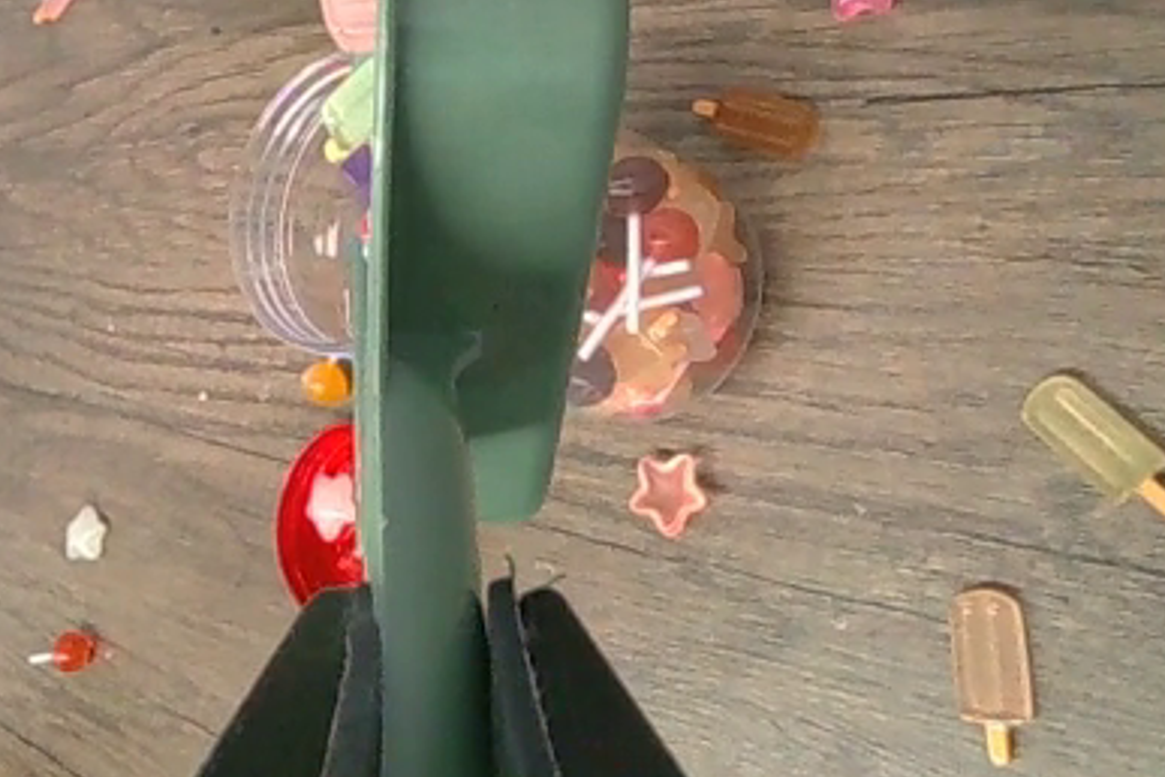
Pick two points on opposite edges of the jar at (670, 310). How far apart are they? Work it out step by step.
Real size ≈ 6.3 cm
Endpoints: (649, 419), (697, 171)
Size in pixels = √((697 - 649)² + (419 - 171)²) = 253 px
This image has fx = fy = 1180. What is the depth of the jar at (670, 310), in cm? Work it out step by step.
Distance = focal length × real size / size in pixels = 1180 × 6.3 / 253 = 29.4 cm
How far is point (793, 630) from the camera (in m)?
0.29
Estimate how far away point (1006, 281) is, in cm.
26.9
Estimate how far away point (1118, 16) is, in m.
0.26
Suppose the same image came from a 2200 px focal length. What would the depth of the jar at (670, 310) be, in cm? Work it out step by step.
Distance = focal length × real size / size in pixels = 2200 × 6.3 / 253 = 54.8 cm
